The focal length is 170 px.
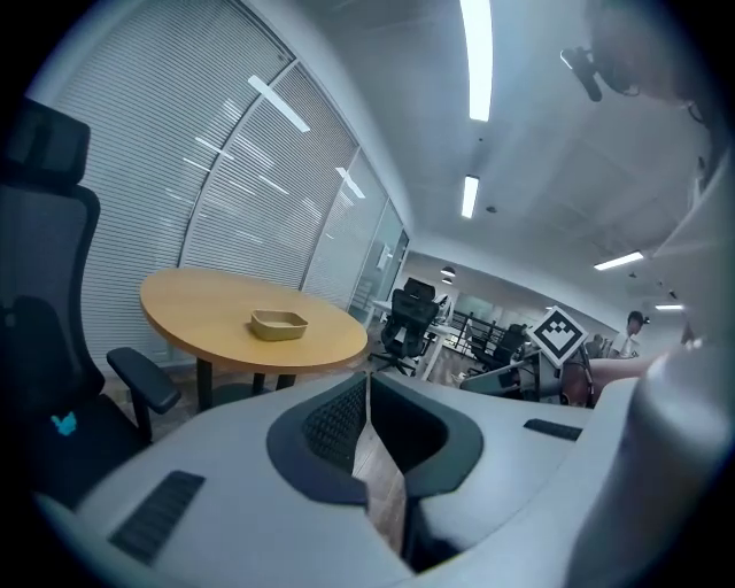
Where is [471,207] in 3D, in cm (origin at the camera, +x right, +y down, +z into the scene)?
(195.1, -165.8, 285.7)

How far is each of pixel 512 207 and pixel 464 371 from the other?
10.779ft

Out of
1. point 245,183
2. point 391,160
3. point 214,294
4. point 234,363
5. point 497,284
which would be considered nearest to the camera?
point 234,363

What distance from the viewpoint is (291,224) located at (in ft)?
4.648

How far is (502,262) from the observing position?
12.338 ft

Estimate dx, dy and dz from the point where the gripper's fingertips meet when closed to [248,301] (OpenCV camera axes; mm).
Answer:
(-526, -18, 543)

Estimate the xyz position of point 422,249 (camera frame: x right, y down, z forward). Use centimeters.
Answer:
(146.8, -122.8, 468.9)

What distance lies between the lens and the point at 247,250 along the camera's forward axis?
1141 millimetres

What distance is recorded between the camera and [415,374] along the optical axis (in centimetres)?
228.1

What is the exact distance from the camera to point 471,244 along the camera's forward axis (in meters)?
4.134

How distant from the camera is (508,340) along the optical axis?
104.99 inches

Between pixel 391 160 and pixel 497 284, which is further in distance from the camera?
pixel 497 284

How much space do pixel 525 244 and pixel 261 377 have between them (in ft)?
16.980

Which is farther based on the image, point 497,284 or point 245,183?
point 497,284

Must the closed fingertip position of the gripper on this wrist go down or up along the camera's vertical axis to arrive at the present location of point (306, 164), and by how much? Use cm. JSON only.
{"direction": "up", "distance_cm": 119.4}

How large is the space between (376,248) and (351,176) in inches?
56.85

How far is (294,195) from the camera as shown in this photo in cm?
132.2

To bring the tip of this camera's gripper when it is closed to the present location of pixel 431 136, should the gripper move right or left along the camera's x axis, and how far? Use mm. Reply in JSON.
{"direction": "right", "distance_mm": 834}

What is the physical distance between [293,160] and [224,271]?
3.395ft

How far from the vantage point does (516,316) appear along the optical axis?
3.798 metres

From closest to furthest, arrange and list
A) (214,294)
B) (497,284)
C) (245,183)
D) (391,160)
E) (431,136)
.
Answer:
(214,294), (245,183), (431,136), (391,160), (497,284)

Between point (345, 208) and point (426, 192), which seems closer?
point (345, 208)

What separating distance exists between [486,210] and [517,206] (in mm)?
636

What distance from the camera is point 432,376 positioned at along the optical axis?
2.570 metres

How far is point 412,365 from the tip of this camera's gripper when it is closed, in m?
2.567

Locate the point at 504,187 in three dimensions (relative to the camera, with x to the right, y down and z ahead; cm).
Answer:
(216.1, -169.7, 210.7)

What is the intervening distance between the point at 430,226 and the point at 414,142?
2.650m
